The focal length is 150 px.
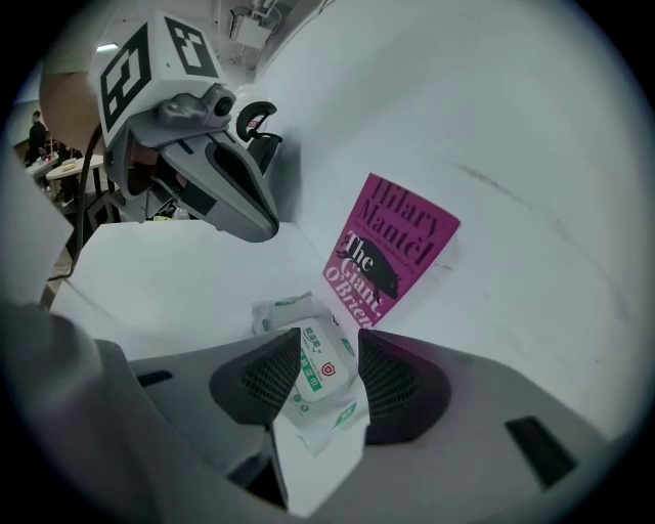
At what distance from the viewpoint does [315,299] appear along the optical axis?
0.251 m

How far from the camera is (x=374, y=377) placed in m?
0.076

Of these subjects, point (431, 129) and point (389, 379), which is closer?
point (389, 379)

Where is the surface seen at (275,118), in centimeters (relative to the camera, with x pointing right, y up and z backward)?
(-31.3, 81.9, -69.0)

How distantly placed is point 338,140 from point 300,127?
27.7 cm

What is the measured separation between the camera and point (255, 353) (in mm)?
61

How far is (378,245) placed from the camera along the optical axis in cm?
23.9

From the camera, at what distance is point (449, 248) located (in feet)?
0.584

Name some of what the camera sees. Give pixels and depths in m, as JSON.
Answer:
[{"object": "pack", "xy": [306, 381], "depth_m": 0.144}, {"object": "book", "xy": [387, 250], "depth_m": 0.227}]

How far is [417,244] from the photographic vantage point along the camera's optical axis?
0.190 m

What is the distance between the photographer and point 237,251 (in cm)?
31.8

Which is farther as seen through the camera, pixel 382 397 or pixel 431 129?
pixel 431 129

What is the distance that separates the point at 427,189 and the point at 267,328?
29.1 centimetres

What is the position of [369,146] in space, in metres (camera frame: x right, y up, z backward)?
(0.080, 0.220, -0.261)

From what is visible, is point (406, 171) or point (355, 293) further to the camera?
point (355, 293)

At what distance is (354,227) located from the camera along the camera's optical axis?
27.6cm

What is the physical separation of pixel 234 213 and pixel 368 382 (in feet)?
0.473

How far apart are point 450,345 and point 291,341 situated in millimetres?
231
